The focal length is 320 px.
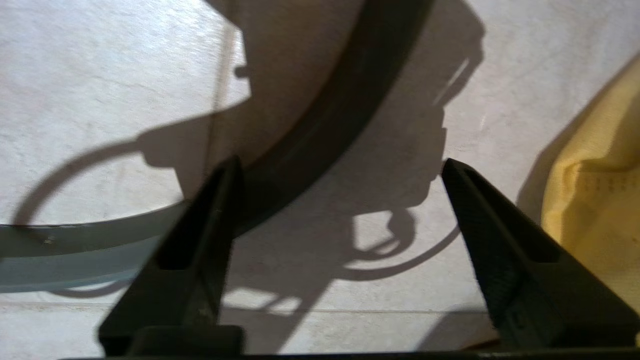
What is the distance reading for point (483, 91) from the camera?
0.129 meters

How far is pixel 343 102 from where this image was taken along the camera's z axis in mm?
115

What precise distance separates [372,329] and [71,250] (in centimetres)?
17.2

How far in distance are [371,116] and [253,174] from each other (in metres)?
0.051

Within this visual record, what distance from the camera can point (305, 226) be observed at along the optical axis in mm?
150

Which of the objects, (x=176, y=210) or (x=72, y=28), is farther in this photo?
(x=176, y=210)

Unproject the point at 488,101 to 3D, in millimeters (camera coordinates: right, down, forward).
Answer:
(68, -31, 132)

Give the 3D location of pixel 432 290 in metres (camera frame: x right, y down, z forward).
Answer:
(0.067, 0.069, 0.198)

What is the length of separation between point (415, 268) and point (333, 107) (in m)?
0.111

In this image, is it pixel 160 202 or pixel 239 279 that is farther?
pixel 239 279

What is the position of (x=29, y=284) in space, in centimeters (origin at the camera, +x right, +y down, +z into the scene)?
(-10.7, 3.9, 11.6)

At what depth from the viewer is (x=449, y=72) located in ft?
0.401

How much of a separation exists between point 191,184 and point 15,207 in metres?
0.064

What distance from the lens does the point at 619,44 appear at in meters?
0.130

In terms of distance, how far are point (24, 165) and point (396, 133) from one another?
137 mm

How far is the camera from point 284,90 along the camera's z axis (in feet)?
0.379

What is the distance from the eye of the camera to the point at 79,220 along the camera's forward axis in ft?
0.422

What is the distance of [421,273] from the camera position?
186 millimetres

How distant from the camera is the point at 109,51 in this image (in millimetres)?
95

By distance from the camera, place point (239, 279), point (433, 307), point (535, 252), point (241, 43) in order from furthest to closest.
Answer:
point (433, 307), point (239, 279), point (241, 43), point (535, 252)

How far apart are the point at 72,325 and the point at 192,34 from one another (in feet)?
0.526

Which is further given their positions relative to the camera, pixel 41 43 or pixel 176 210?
pixel 176 210

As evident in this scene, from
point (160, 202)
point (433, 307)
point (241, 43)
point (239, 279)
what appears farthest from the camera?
point (433, 307)
